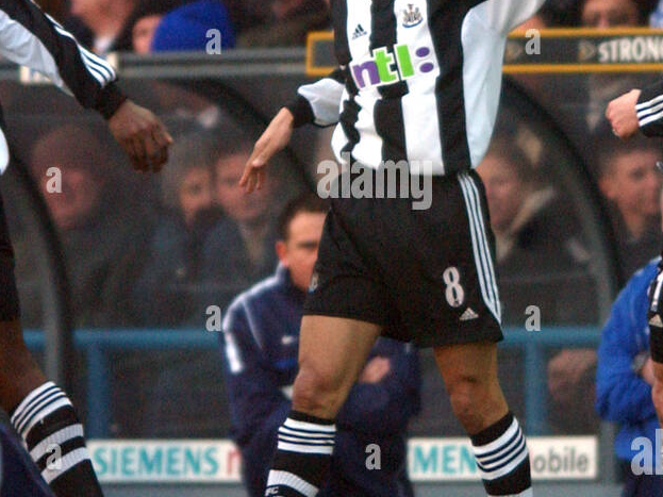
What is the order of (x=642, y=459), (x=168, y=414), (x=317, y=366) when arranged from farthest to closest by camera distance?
(x=168, y=414), (x=642, y=459), (x=317, y=366)

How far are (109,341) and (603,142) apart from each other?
222 cm

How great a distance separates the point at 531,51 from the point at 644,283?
813 mm

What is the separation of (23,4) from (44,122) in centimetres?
482

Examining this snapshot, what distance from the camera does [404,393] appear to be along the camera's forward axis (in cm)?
1319

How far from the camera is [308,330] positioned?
10.2m

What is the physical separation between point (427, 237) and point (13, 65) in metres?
4.38

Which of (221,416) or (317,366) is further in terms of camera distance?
(221,416)

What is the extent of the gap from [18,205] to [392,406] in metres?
2.46

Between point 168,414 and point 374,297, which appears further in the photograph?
point 168,414

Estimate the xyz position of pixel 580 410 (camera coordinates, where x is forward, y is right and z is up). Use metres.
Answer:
(14.45, 0.85, -0.55)

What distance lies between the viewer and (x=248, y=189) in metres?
10.5

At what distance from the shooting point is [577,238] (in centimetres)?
1448

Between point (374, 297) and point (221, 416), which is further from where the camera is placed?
point (221, 416)

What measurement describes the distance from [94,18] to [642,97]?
7.41m

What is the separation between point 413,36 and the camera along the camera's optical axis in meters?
10.3

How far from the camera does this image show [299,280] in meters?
13.7

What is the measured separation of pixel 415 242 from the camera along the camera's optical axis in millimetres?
10131

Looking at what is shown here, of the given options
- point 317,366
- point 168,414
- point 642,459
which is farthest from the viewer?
point 168,414

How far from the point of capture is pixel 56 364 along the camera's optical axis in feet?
48.2

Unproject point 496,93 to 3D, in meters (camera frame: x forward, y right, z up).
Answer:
(10.46, 0.41, 0.38)

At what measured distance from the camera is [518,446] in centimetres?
1025

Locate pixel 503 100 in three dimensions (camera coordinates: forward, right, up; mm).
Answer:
(14001, 571, 490)
